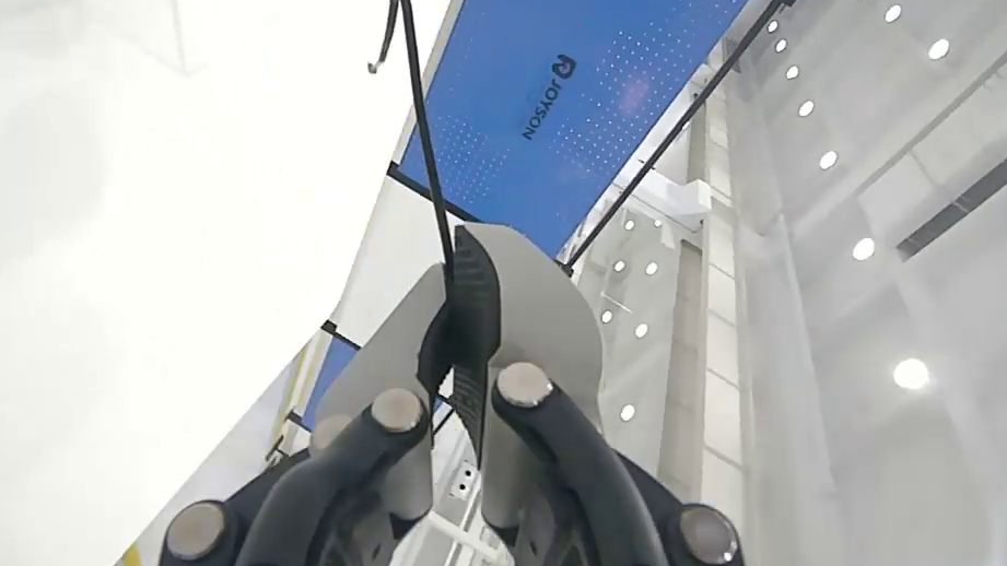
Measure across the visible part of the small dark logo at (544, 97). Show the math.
Real span ≈ 32.8 cm
Edge pixels: (522, 135), (570, 57)
Span in pixels = √((570 - 522)² + (135 - 57)²) = 92 px
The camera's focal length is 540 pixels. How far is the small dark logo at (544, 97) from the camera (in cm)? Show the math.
Depth = focal length × real span / span in pixels = 540 × 32.8 / 92 = 192.5 cm
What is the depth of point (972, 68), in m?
3.719
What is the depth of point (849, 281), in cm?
399.0
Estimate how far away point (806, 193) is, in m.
4.805
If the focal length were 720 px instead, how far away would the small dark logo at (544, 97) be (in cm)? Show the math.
Depth = focal length × real span / span in pixels = 720 × 32.8 / 92 = 256.7 cm
